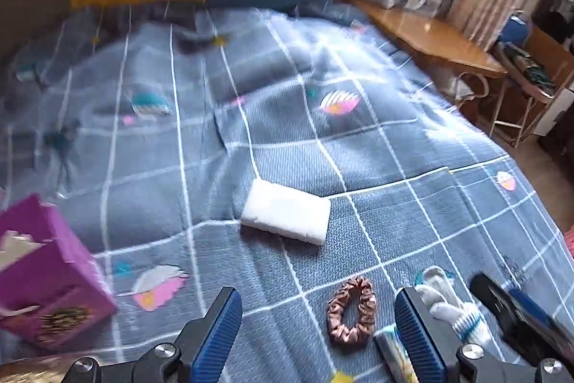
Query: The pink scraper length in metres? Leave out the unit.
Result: no pink scraper in this image
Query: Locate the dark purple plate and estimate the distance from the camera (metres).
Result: dark purple plate not visible
Query: Do you have the white rectangular sponge block in sight?
Result: yes
